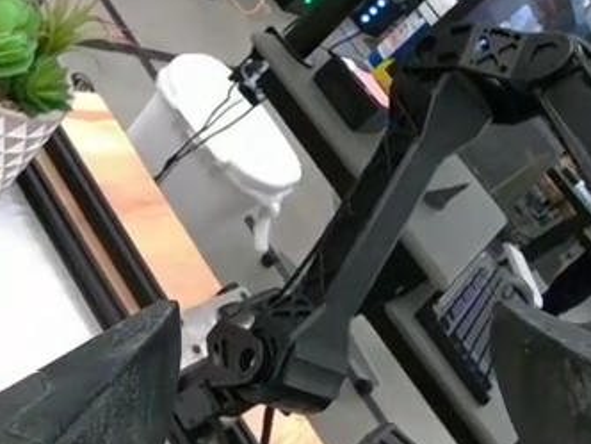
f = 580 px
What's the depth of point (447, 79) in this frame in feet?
1.4 ft
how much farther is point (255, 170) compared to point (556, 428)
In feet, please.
4.3 ft
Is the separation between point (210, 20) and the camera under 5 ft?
No
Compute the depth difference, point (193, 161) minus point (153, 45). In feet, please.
-4.6 ft
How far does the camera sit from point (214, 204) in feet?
4.7 ft
